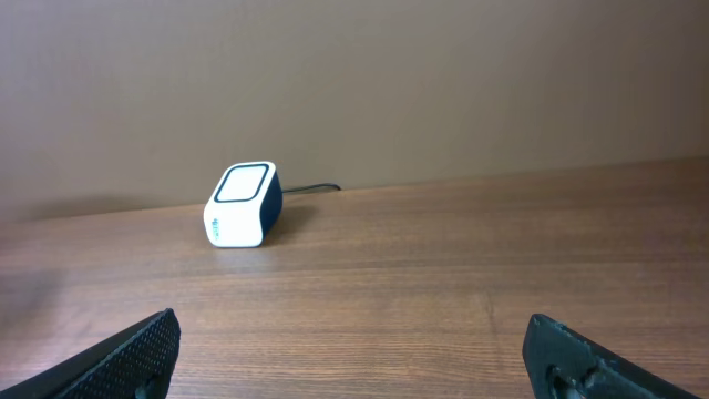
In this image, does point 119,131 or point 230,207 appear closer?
point 230,207

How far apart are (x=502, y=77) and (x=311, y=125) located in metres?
0.305

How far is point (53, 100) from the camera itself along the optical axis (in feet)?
2.082

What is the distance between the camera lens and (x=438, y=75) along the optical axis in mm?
542

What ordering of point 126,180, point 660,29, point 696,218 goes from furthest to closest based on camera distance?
point 126,180 → point 660,29 → point 696,218

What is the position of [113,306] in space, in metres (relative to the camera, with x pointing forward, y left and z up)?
(0.440, 0.294, -0.134)

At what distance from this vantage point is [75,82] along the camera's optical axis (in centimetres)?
61.4

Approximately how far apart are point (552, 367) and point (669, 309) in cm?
32.9

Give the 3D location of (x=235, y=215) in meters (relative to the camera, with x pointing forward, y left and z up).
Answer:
(0.497, 0.160, -0.024)

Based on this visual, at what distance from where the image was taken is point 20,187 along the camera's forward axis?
2.407 feet

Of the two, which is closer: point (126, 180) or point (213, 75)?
point (213, 75)

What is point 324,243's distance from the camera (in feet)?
1.634

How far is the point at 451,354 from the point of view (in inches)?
11.96

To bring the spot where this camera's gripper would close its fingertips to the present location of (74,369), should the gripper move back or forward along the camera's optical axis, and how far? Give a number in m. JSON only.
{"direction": "back", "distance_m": 0.032}

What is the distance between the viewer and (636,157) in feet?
1.850

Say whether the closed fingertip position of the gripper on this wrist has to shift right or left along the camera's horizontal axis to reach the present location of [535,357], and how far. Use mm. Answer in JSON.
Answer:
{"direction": "right", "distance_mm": 46}

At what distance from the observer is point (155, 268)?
50.4cm

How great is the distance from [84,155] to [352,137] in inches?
20.42

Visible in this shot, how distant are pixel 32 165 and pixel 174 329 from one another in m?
0.853

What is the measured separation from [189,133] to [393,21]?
15.47 inches

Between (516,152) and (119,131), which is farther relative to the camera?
(119,131)

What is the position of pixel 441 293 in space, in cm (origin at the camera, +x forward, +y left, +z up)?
(37.3, -9.4, -9.9)

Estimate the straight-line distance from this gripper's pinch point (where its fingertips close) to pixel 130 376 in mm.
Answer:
51

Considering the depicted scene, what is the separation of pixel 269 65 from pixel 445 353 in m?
0.476

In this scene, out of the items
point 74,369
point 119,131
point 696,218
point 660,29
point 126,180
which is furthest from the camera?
point 126,180

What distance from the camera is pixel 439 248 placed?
1.453 feet

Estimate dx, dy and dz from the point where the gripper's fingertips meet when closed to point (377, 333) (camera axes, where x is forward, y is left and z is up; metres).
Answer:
(0.243, -0.025, -0.092)
